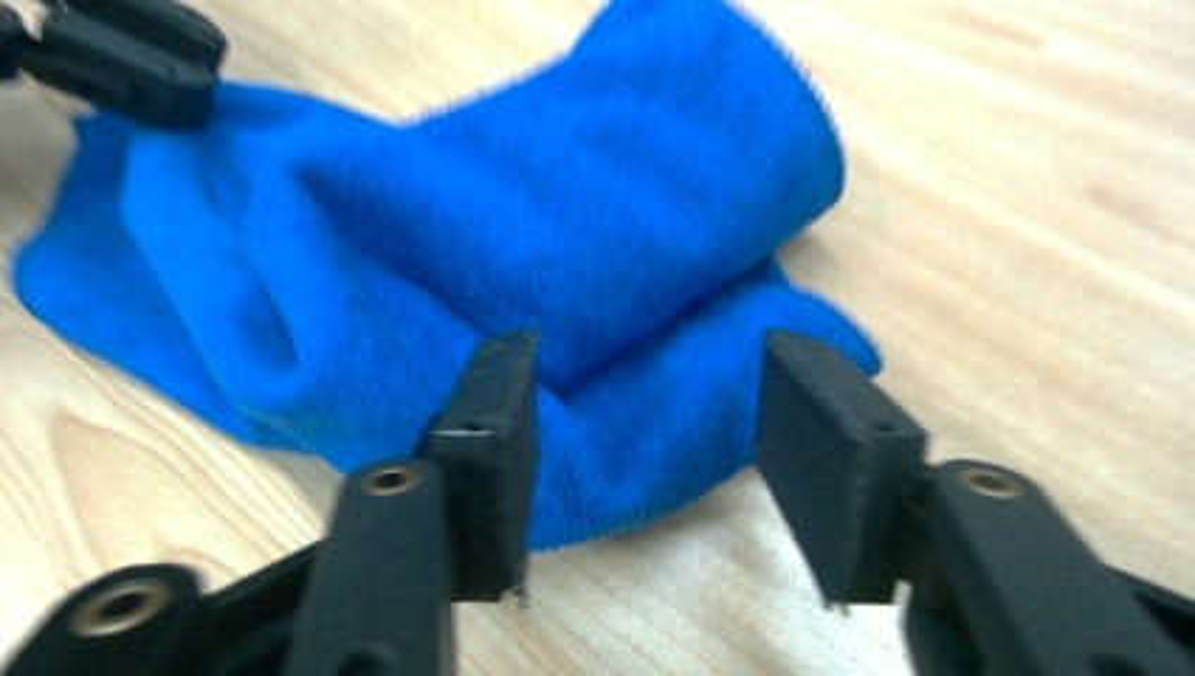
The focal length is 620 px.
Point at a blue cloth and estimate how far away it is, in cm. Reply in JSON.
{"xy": [283, 257], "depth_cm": 13.2}
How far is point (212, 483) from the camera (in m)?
0.15
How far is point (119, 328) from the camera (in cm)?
16.7
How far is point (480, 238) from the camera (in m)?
0.14
